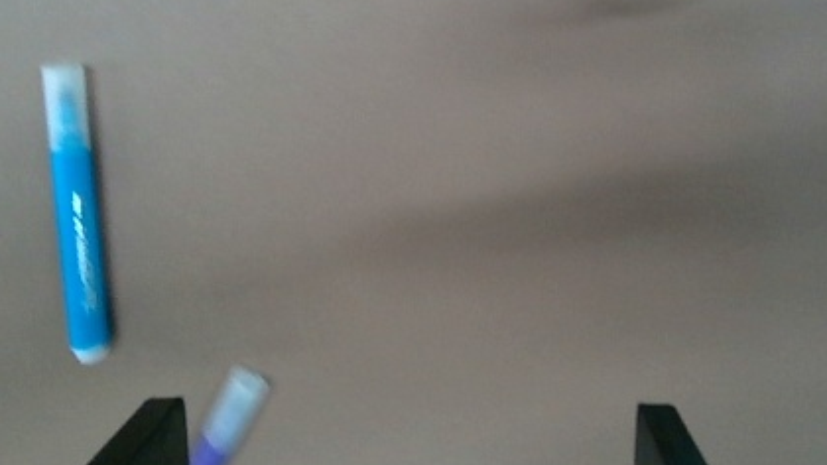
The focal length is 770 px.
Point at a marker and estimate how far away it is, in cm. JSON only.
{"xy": [63, 79], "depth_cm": 31.4}
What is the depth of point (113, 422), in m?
0.361
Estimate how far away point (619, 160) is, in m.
0.328
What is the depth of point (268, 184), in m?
0.330
